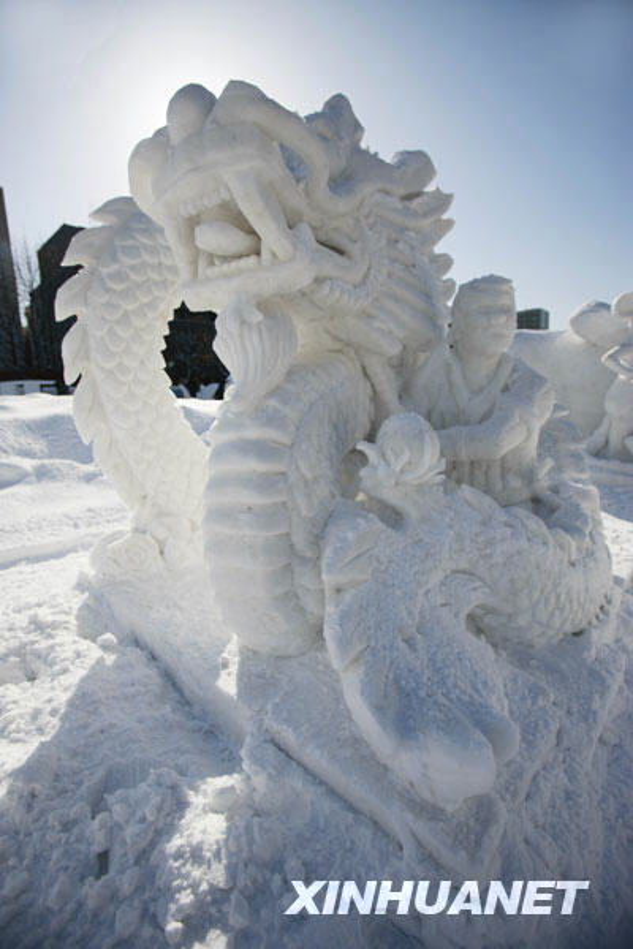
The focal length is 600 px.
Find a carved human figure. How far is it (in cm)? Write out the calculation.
Pixel: (485, 396)
Edges: (470, 280), (500, 503)
Apparent size = √((500 − 470)² + (503 − 280)²) = 225 px
Physical size ≈ 82.2 cm
Depth = focal length × physical size ÷ apparent size = 600 × 82.2 ÷ 225 = 219.2 cm
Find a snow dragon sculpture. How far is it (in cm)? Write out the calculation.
Pixel: (304, 418)
Edges: (171, 102), (500, 759)
Apparent size = √((500 − 171)² + (759 − 102)²) = 735 px
Physical size ≈ 227.9 cm
Depth = focal length × physical size ÷ apparent size = 600 × 227.9 ÷ 735 = 186.0 cm
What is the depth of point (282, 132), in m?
1.625
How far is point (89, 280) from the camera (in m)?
2.575
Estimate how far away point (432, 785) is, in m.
1.341
